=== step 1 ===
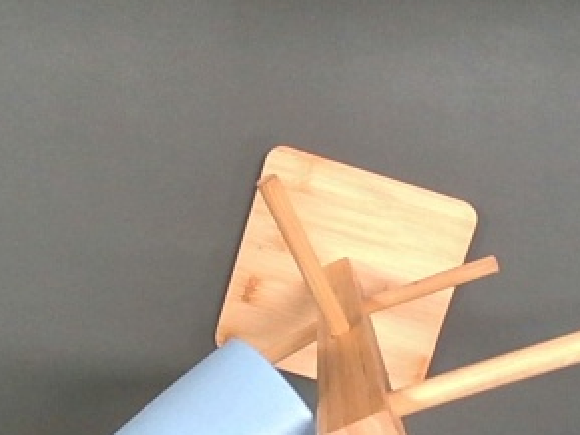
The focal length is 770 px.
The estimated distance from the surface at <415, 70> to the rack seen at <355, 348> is 30.0 centimeters.
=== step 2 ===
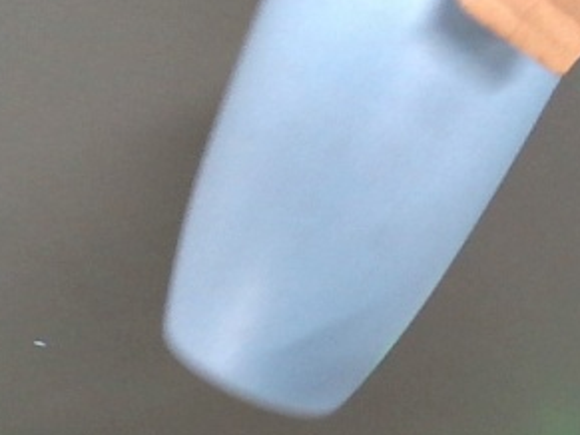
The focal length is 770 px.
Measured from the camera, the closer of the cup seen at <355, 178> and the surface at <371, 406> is the cup seen at <355, 178>.
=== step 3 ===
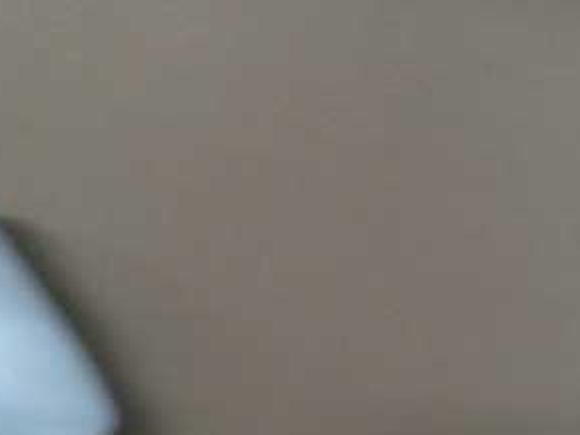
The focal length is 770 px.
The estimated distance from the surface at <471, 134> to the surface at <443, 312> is 7.7 centimeters.
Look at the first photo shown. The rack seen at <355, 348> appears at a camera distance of 32.5 centimeters.
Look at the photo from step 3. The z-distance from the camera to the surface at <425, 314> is 33.2 centimeters.
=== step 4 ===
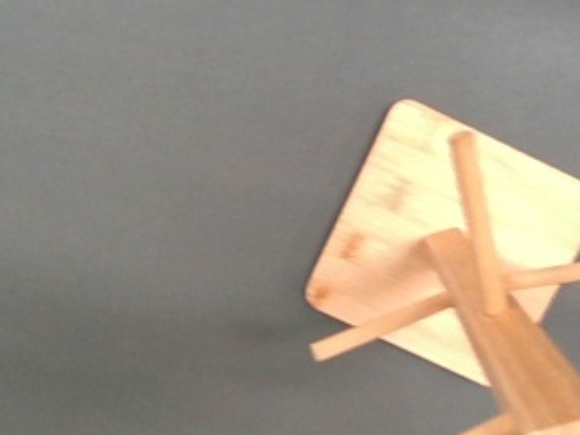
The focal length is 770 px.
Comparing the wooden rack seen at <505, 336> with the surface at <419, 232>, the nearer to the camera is the wooden rack seen at <505, 336>.
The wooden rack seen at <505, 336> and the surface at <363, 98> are 27.9 centimeters apart.
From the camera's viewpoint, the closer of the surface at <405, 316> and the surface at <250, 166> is the surface at <405, 316>.
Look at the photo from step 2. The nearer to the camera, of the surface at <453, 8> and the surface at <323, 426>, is the surface at <453, 8>.
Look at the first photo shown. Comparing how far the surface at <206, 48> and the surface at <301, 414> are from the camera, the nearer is the surface at <301, 414>.
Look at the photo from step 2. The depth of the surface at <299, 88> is 18.1 centimeters.
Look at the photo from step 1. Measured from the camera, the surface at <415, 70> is 57.0 centimeters away.
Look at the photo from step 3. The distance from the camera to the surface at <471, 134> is 32.8 centimeters.
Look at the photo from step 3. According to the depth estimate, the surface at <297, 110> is 32.9 centimeters from the camera.
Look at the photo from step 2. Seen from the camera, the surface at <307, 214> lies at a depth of 18.3 centimeters.
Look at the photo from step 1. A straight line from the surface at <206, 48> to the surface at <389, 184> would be 16.5 centimeters long.
